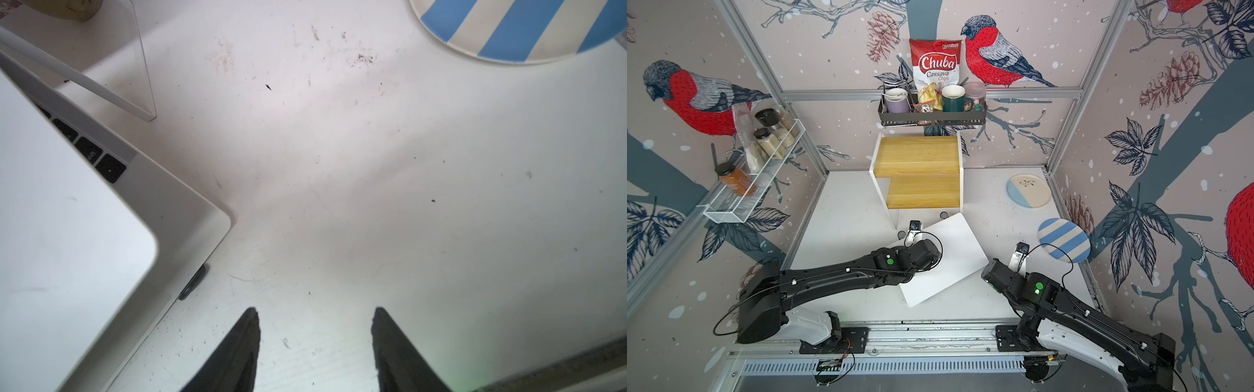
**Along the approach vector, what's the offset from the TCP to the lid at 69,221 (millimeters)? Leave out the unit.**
29

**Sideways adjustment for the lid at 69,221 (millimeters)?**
left: 123

